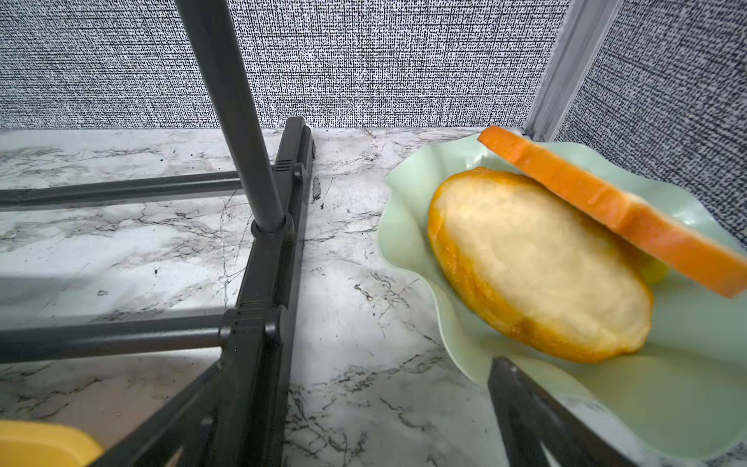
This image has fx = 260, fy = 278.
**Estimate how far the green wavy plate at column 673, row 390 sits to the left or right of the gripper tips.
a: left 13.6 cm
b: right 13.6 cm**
b

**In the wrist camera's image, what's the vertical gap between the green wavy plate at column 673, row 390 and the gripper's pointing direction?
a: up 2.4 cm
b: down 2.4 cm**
b

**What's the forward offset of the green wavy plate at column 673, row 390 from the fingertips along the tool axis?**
1.1 cm

